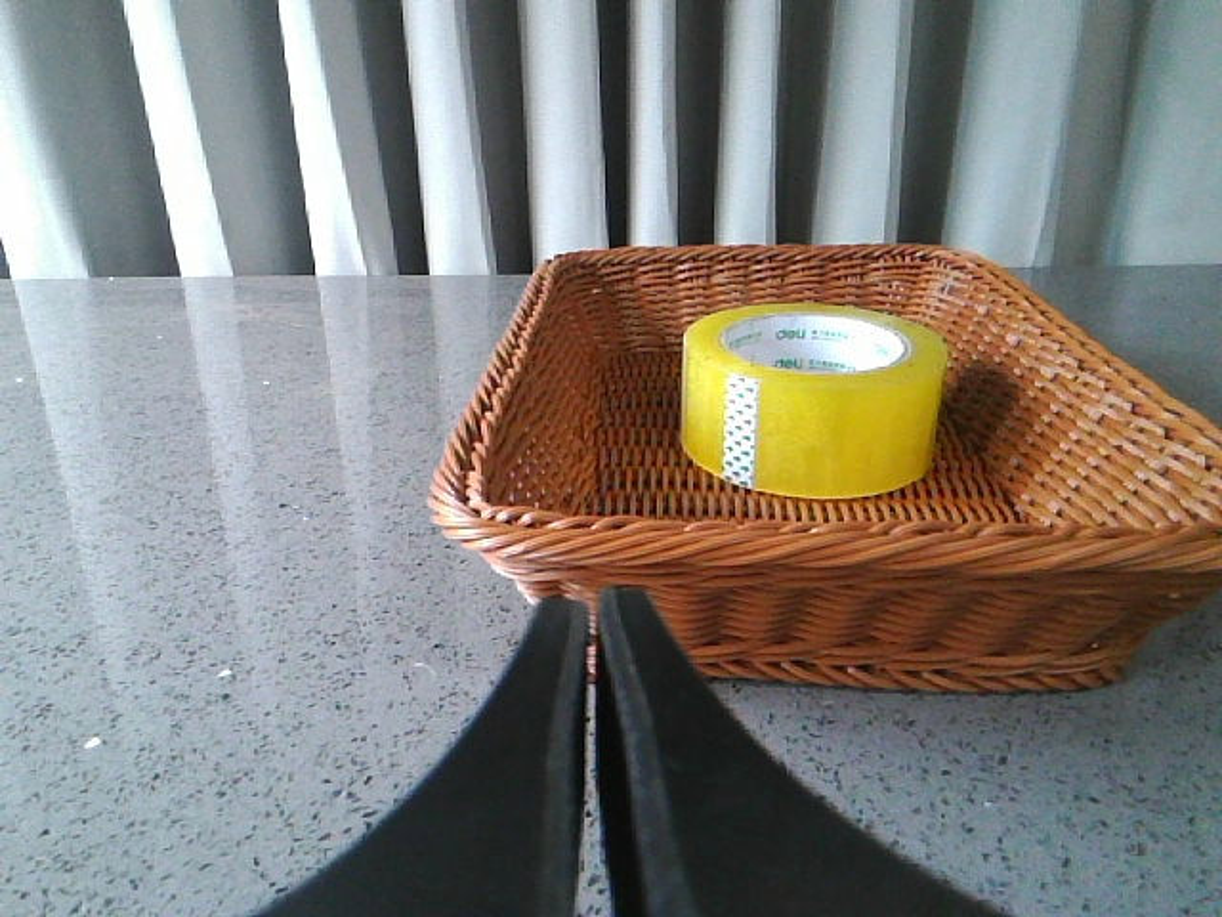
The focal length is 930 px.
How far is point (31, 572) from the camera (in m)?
0.367
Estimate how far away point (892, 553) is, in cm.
24.5
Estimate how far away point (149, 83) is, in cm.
72.3
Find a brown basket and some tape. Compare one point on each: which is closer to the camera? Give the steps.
Brown basket: pixel (1058, 533), depth ~ 24.6 cm
Tape: pixel (812, 400), depth ~ 36.5 cm
Compare the depths: 24.6 < 36.5
Closer: brown basket
